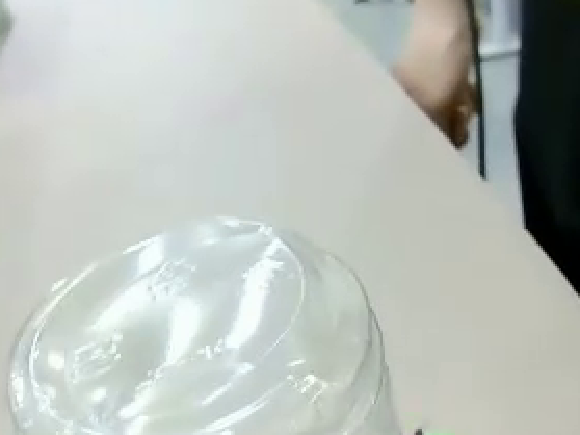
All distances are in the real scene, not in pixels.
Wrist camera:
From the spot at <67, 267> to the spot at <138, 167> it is 8.5 cm.
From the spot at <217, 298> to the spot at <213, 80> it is 36.2 cm.
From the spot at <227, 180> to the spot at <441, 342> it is 15.1 cm.
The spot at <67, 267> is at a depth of 32.4 cm.
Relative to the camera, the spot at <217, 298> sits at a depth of 12.8 cm.
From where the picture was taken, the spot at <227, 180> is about 36.3 cm away.
